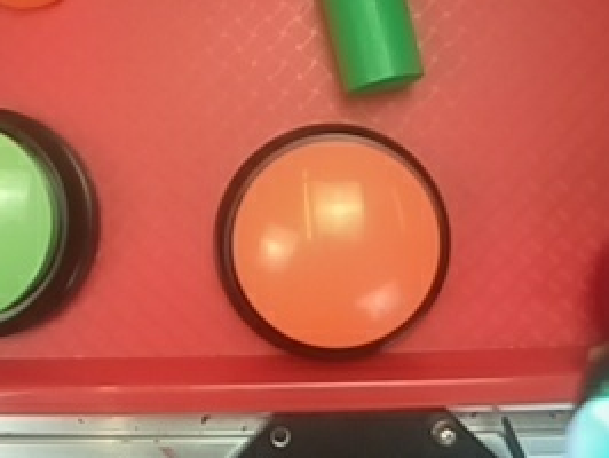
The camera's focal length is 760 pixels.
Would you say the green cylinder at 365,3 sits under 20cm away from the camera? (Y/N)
N
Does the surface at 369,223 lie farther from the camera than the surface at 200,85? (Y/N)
N
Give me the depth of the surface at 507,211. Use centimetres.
That's 31.1cm.
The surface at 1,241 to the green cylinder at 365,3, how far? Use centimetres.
About 16.4cm apart.
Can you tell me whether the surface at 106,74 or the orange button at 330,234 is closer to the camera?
Closer: the orange button at 330,234
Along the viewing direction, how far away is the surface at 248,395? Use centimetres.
That's 30.0cm.
